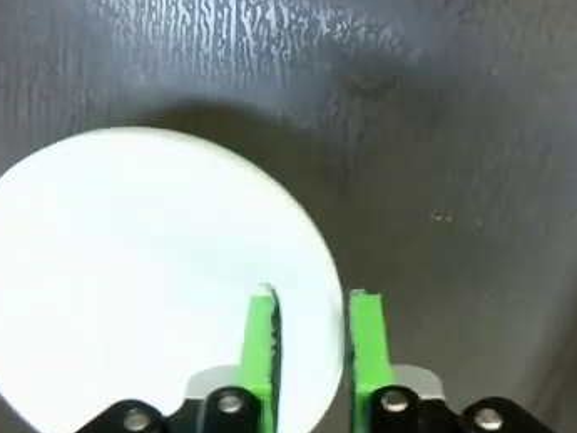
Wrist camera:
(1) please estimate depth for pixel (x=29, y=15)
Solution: Approx. 18.2 centimetres
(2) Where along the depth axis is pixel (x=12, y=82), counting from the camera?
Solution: Approx. 19.1 centimetres
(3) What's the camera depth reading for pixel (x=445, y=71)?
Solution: Approx. 18.4 centimetres
